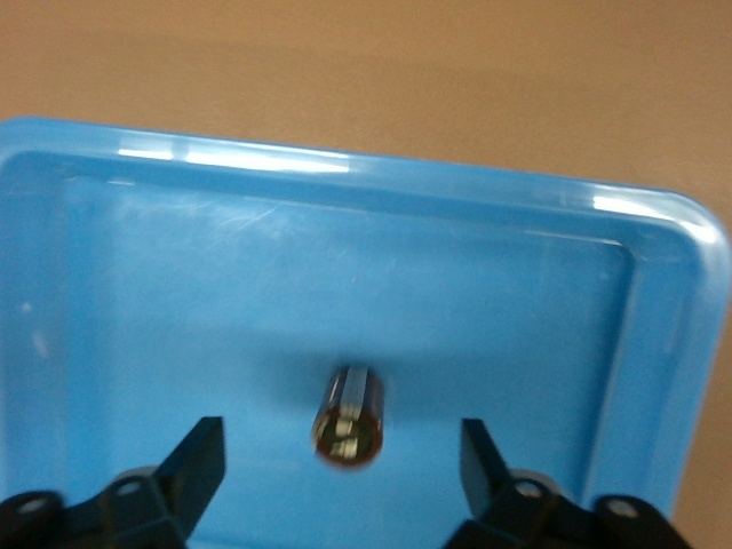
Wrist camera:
(1) Which direction, right or left, gets the blue tray at (x=515, y=297) over to the capacitor?
Solution: Left.
(2) Toward the capacitor in the image: is the blue tray at (x=515, y=297) moved up or down?
Solution: Down.
(3) Is the capacitor too wide relative to a 60mm gripper opening? Yes or no?
Solution: No.
